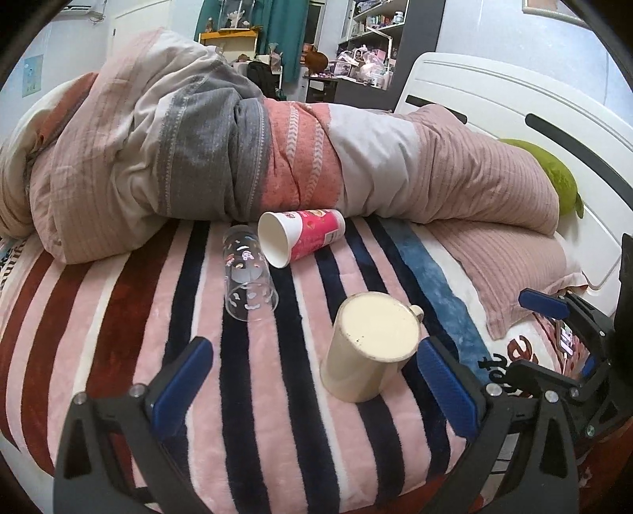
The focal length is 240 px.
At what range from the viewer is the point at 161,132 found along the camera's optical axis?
220mm

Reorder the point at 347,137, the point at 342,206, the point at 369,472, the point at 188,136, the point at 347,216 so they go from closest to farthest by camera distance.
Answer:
1. the point at 369,472
2. the point at 188,136
3. the point at 347,137
4. the point at 342,206
5. the point at 347,216

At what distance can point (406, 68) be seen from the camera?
3.380ft

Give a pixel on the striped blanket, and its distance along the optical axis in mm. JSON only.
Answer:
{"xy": [257, 395], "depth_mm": 217}

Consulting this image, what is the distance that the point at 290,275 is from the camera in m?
0.346

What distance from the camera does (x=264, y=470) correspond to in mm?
161

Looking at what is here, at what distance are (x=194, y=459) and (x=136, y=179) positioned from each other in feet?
1.114

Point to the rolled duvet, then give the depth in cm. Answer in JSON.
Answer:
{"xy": [237, 150], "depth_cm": 30.1}

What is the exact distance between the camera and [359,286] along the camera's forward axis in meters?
0.354

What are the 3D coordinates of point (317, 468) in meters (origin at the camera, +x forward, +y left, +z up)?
(0.169, -0.002, -0.189)

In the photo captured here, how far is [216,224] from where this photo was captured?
0.408 meters

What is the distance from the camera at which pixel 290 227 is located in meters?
0.317

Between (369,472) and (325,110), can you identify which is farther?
(325,110)

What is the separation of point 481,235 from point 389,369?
0.369 meters

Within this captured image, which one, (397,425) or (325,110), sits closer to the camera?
(397,425)

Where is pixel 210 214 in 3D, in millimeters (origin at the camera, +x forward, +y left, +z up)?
(354, 168, 83)

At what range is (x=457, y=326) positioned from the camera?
1.013 feet

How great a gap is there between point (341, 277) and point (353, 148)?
0.649 feet

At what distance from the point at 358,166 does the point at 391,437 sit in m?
0.366
